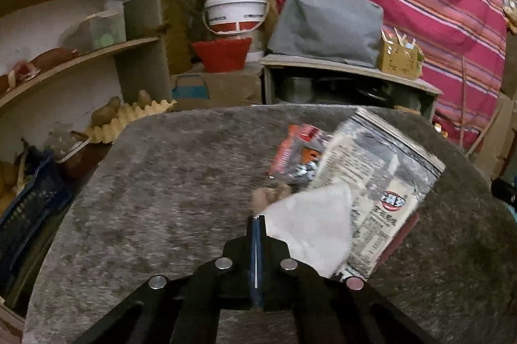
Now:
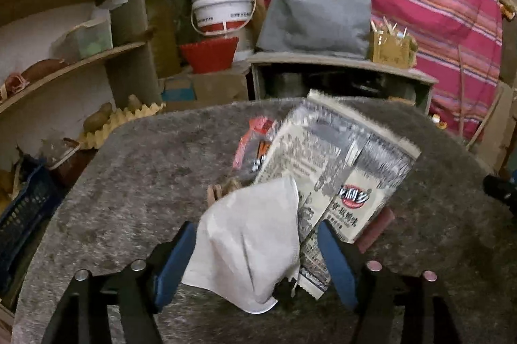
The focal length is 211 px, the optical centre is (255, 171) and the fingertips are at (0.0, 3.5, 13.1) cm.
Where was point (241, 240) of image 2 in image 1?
[299, 239]
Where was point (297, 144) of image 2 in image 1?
[346, 154]
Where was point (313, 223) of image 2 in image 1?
[358, 224]
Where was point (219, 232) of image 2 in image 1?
[278, 233]
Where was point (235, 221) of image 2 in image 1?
[293, 223]
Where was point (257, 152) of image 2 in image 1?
[301, 157]
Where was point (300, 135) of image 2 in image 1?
[349, 146]
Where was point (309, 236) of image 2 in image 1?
[354, 234]
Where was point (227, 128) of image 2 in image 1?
[252, 130]
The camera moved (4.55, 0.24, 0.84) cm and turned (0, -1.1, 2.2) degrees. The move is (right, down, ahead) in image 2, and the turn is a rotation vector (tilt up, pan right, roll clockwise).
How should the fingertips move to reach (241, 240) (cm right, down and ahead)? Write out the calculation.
Match in image 1: (299, 239)
Lens distortion: small
Corrected for the turn = (299, 239) rotated by (0, 1.1, -2.2) degrees = (306, 237)
Disparity in x = 306 - 241 = 65 px
Pixels from centre = 306 - 255 = 51 px
Depth = (focal length · move right - pixels from centre · move ahead) / disparity = (211 · 4.55 - 51 · 0.84) / 65 = (960.05 - 42.84) / 65 = 917.21 / 65 = 14.1 cm
Right of the camera ≈ -0.9 cm
Down from the camera ≈ 4.8 cm
Offset = (right, down, depth) - fingertips = (-0.9, 4.8, 14.1) - (0.0, 3.5, 13.1) = (-0.9, 1.3, 1.0) cm
Between the fingers? maybe
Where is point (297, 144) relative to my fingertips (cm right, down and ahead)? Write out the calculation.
Match in image 1: (346, 154)
Lens distortion: too large to triangulate
Estimated depth ≈ 14.6 cm
Right of the camera = (x - centre x) · depth / focal length = (297 - 255) · 14.6 / 211 = 2.9 cm
Down from the camera = (y - centre y) · depth / focal length = (144 - 171) · 14.6 / 211 = -1.9 cm
Offset = (right, down, depth) - fingertips = (2.9, -1.9, 14.6) - (0.0, 3.5, 13.1) = (2.9, -5.4, 1.5) cm
Between the fingers? no
